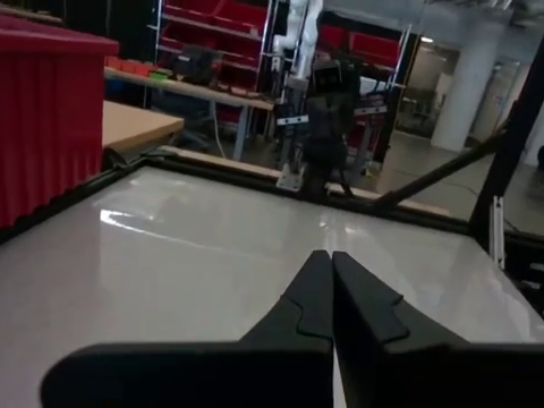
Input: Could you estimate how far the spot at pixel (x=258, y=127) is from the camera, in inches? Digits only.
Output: 125.1
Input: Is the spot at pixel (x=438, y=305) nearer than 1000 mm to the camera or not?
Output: Yes
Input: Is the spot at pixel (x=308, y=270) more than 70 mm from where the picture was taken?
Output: Yes
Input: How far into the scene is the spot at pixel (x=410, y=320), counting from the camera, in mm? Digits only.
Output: 64
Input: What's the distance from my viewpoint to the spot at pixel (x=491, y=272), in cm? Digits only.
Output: 61.7
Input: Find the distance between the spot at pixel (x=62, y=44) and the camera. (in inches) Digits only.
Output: 17.2
